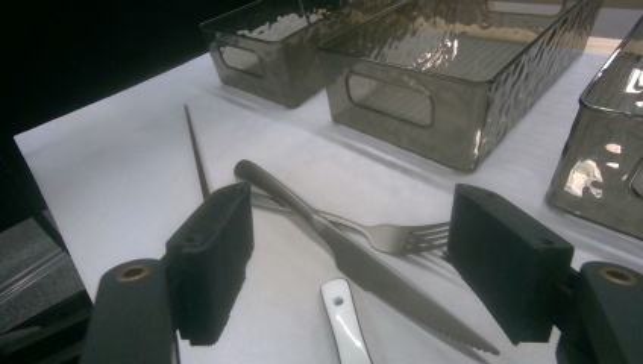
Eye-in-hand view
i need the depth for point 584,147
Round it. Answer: About 18 cm
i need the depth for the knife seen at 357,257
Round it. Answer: About 21 cm
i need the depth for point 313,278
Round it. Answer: About 21 cm
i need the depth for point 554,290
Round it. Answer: About 7 cm
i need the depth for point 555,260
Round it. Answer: About 7 cm
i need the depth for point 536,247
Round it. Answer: About 7 cm
